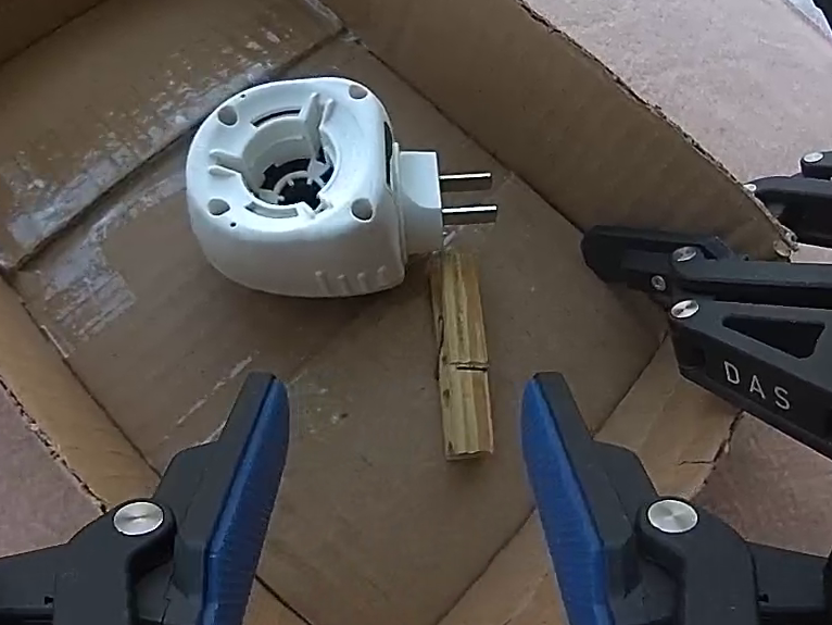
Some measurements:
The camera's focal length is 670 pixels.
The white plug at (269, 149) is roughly 5.7 cm across.
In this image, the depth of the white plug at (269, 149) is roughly 17.9 cm.
